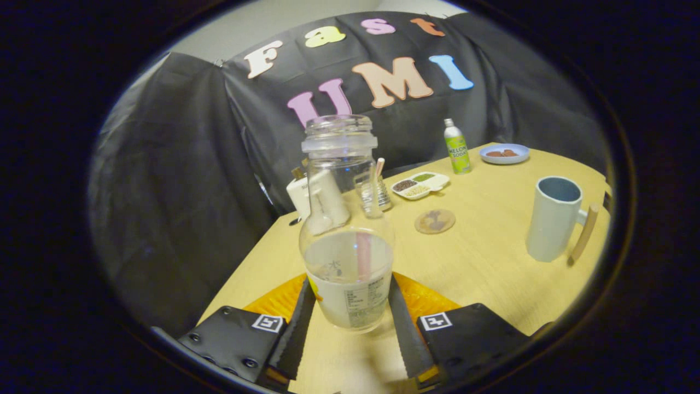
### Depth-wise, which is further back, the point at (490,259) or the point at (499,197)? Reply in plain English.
The more distant is the point at (499,197).

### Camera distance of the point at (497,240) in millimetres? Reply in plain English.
It's 216 millimetres away.

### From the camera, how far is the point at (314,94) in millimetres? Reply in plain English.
It's about 701 millimetres away.

